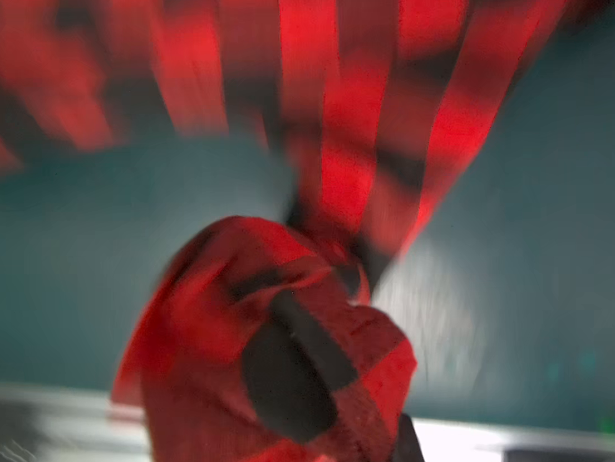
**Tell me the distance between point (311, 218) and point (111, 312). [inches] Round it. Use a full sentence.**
From point (311, 218) to point (111, 312) it is 7in.

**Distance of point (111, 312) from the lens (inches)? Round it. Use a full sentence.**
In camera coordinates, point (111, 312) has a depth of 14in.

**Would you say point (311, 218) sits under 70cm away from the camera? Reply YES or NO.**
YES.

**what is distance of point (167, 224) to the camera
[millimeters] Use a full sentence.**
The z-distance from the camera to point (167, 224) is 324mm.

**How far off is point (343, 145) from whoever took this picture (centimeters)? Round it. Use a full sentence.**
In this image, the depth of point (343, 145) is roughly 27cm.

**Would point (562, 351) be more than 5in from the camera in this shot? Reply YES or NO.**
YES.

